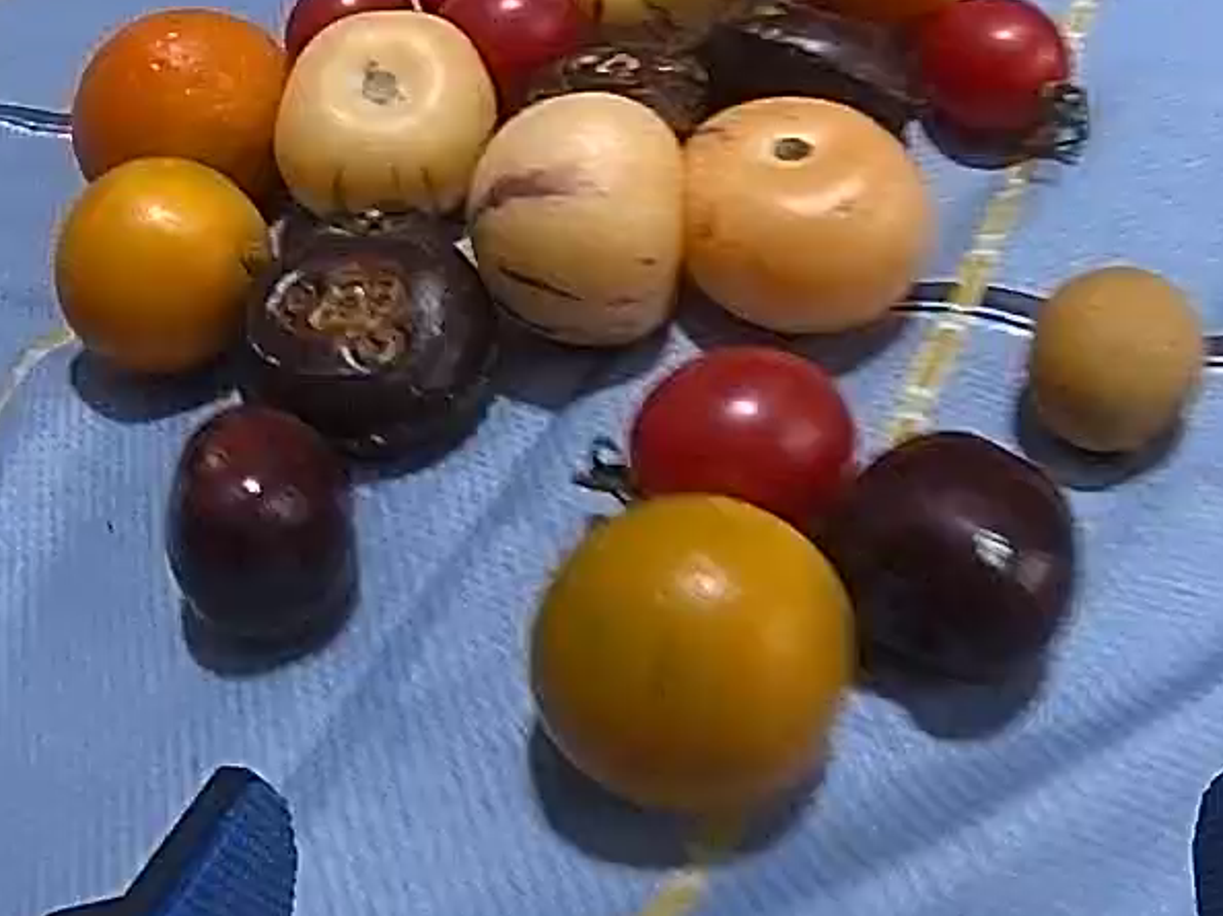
Q: If you slide a card upward over the picture from the bottom, which of the red tomato at (742, 435) or the yellow-orange tomato at (690, 651) disappears later?
A: the red tomato
Q: Does moving the dark plum leftward, as the camera sees it, eat into the gap between it and the yellow-orange tomato at (690, 651)?
A: yes
Q: Would lifting the dark plum straight up in the picture leave it on the right side of the image?
A: yes
